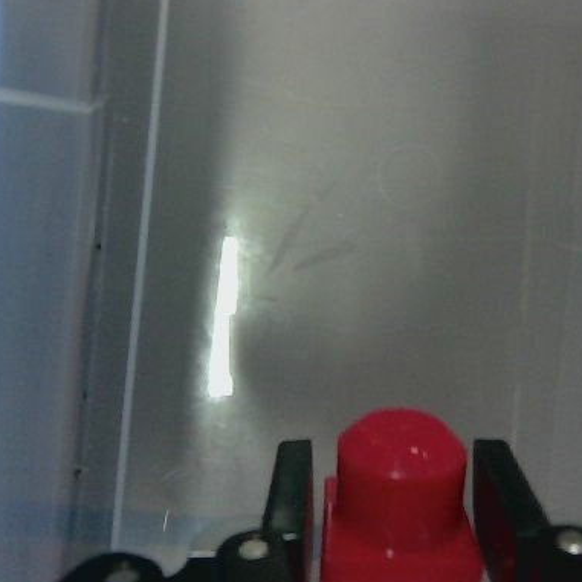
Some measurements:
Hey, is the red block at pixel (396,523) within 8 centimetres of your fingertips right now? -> Yes
